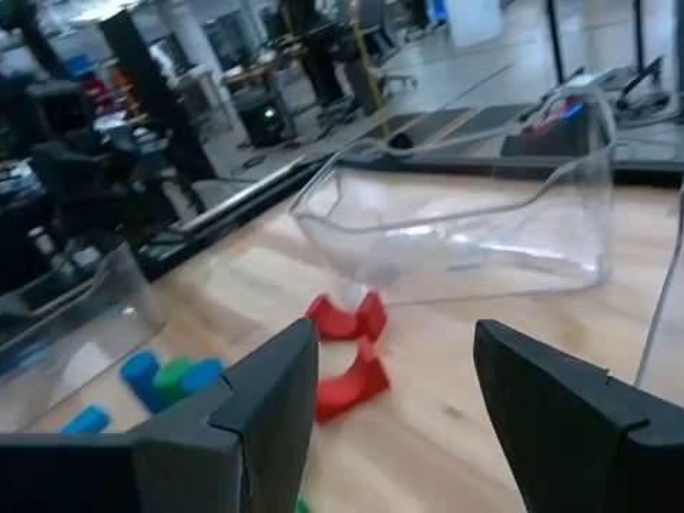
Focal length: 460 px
Quick one: the point at (492, 47) nearer the lens than the point at (299, 250)? -> No.
Of the point at (485, 214) and the point at (480, 42), is the latter farther from the camera? -> Yes.
I need the actual distance from the point at (299, 250) to the point at (657, 49), not the on-screen one. Measure in m. -> The real-world distance between the point at (299, 250) and the point at (657, 49) is approximately 3.24 meters.
